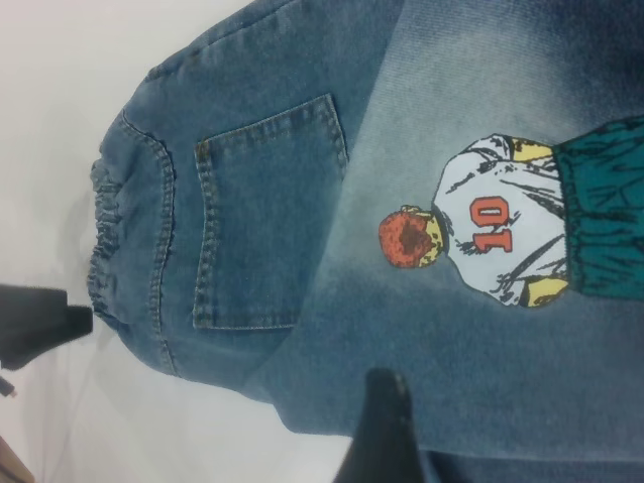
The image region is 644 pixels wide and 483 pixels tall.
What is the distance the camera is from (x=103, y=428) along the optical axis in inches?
20.99

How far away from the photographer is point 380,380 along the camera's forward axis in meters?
0.119

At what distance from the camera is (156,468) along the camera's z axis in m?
0.474

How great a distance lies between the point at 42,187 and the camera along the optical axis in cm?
54.7

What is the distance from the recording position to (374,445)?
0.094m

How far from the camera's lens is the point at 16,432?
2.168 feet

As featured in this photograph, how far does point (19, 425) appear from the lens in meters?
0.654

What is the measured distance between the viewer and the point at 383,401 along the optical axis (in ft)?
0.354
